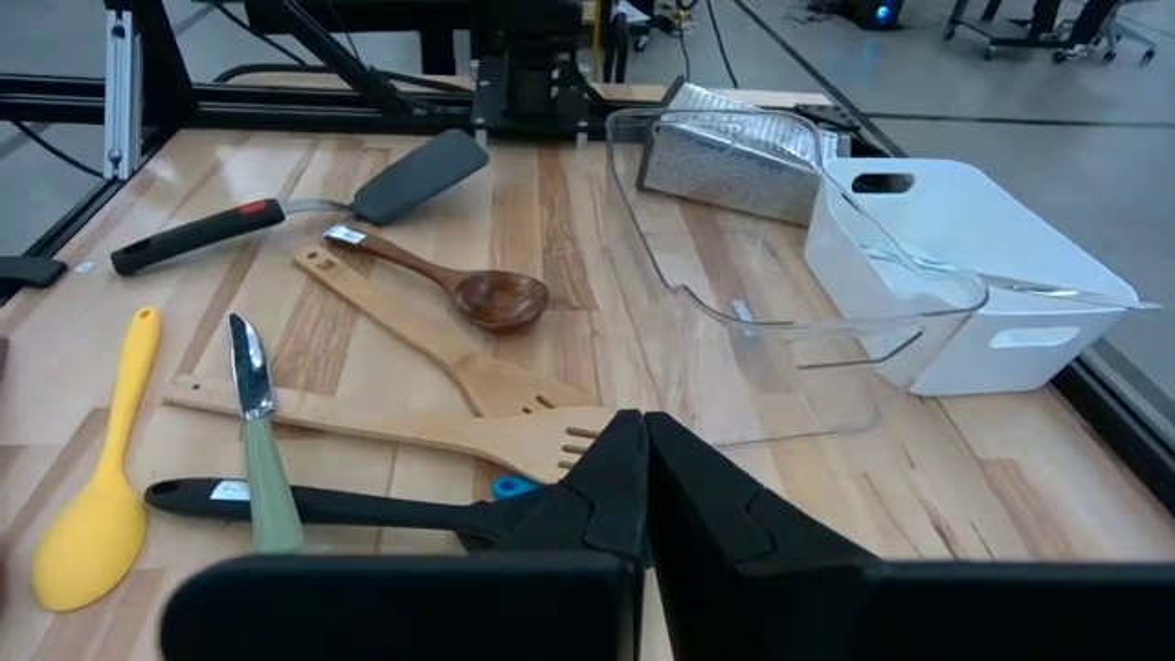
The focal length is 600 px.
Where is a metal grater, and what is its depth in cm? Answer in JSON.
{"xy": [731, 156], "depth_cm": 53.5}
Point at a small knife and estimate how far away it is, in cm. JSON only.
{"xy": [270, 504], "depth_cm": 27.5}
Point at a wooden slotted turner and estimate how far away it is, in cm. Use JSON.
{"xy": [511, 441], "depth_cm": 33.3}
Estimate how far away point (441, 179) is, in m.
0.512
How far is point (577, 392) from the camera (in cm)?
37.9
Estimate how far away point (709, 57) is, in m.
3.580
